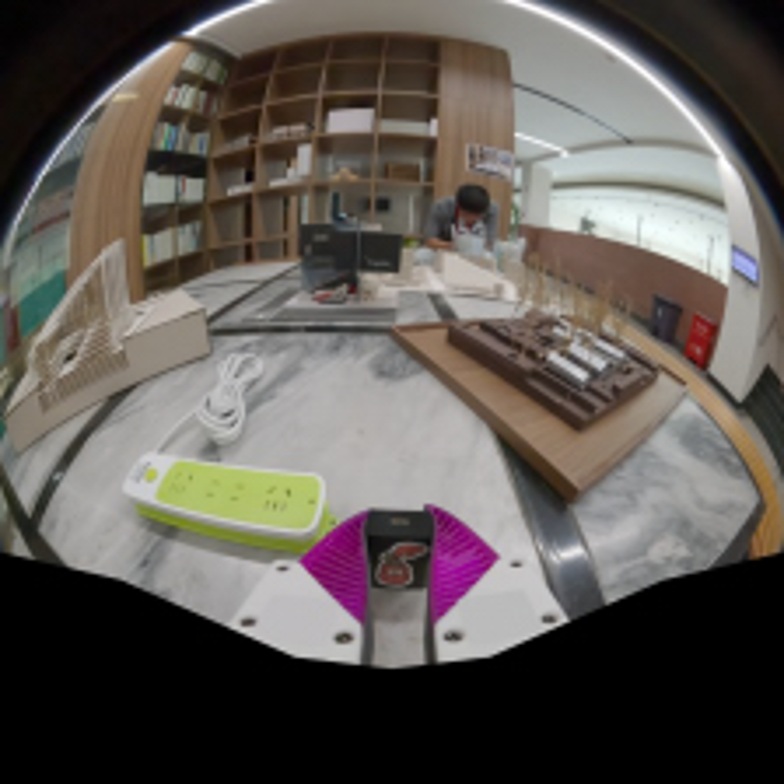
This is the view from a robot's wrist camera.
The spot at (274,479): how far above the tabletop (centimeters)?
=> approx. 3.0 centimeters
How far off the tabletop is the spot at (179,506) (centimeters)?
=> approx. 3.1 centimeters
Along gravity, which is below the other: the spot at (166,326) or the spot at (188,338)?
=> the spot at (188,338)
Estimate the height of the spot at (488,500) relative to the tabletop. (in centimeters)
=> approx. 0.0 centimeters
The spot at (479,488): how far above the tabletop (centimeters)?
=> approx. 0.0 centimeters
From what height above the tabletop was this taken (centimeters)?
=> approx. 21.1 centimeters
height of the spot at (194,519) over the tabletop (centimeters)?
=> approx. 2.5 centimeters
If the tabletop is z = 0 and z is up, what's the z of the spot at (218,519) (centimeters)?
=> approx. 3.0 centimeters
